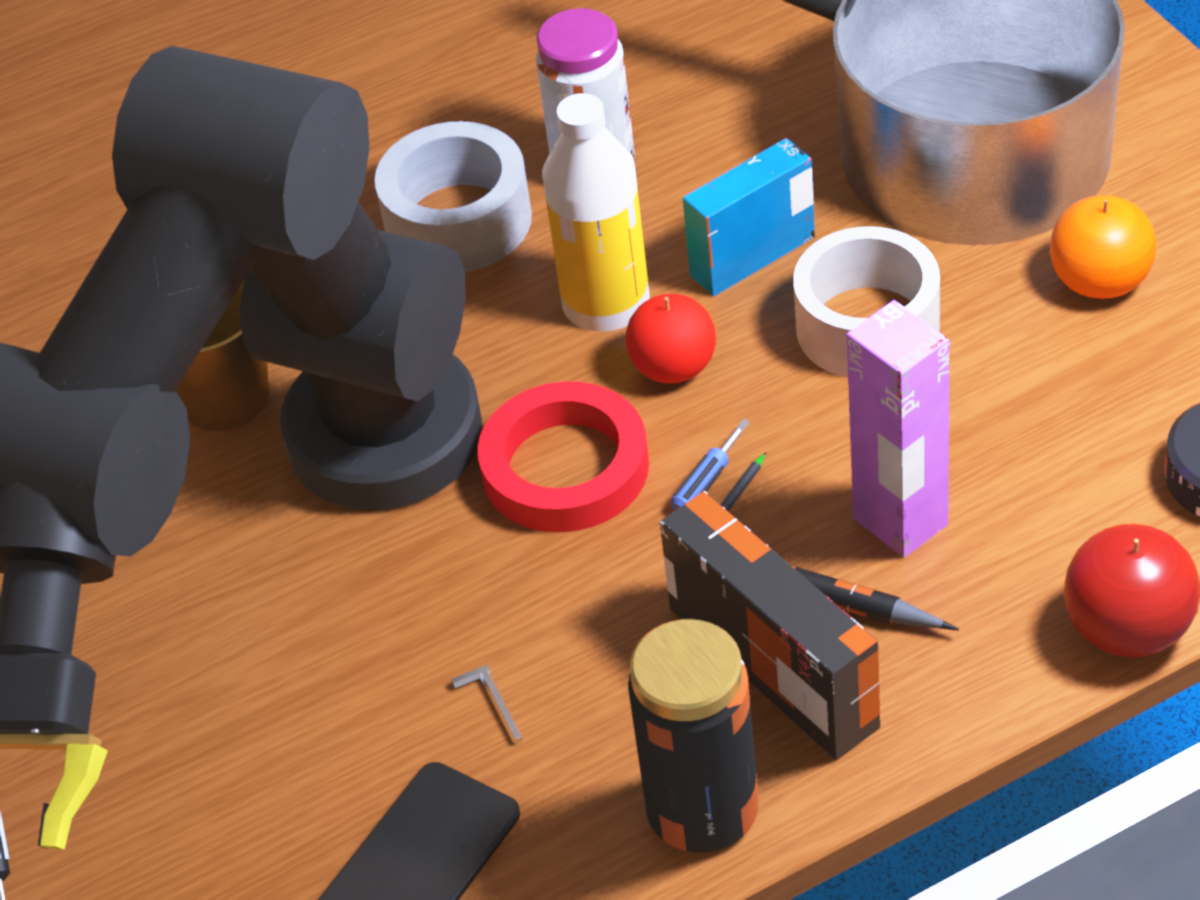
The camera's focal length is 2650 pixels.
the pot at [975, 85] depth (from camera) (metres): 1.96
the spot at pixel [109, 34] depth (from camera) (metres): 2.11
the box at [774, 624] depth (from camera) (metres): 1.55
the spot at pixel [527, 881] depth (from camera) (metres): 1.55
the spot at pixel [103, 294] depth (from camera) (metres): 1.48
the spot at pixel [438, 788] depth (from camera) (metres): 1.59
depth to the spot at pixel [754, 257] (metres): 1.85
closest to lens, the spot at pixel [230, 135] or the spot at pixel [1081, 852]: spot at pixel [1081, 852]
